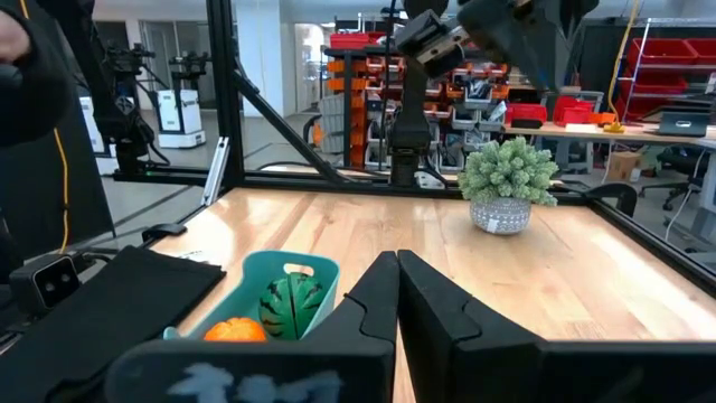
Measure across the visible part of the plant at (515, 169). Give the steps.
True size ~ 12.7 cm
Endpoints: (466, 168), (555, 171)
Apparent size = sqrt((555 - 466)**2 + (171 - 168)**2) = 89 px
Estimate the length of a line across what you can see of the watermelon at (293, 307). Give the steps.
True size ~ 4.7 cm
Endpoints: (266, 291), (311, 317)
Apparent size = sqrt((311 - 266)**2 + (317 - 291)**2) = 52 px
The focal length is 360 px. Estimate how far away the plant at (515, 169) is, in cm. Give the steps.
Depth = focal length * true size / apparent size = 360 * 12.7 / 89 = 51.4 cm
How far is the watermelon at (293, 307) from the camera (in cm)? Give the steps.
Depth = focal length * true size / apparent size = 360 * 4.7 / 52 = 32.5 cm
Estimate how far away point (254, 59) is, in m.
4.729
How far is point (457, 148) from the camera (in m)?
2.207
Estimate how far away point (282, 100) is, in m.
4.863
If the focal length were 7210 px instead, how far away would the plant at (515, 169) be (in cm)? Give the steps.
Depth = focal length * true size / apparent size = 7210 * 12.7 / 89 = 1028.8 cm
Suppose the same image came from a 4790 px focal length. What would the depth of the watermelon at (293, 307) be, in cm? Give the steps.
Depth = focal length * true size / apparent size = 4790 * 4.7 / 52 = 432.9 cm
